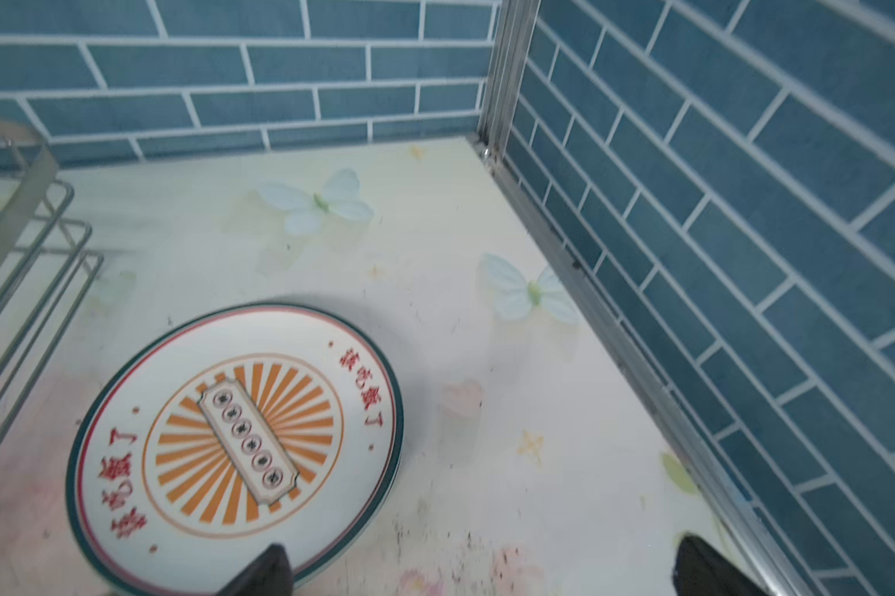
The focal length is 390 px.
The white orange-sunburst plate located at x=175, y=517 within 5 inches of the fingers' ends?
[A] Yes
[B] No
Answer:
[B]
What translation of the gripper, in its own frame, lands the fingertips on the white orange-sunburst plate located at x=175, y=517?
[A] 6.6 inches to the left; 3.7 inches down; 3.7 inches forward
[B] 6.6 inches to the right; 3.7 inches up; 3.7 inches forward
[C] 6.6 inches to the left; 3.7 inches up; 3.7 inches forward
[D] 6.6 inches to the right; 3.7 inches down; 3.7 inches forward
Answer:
[A]
